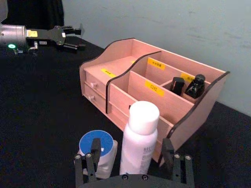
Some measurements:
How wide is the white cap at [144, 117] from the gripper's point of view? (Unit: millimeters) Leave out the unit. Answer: 33
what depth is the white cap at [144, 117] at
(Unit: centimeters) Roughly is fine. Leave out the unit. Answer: 17
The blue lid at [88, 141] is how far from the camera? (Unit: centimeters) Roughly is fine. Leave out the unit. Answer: 25
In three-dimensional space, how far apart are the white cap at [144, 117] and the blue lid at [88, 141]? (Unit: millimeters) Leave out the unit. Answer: 118
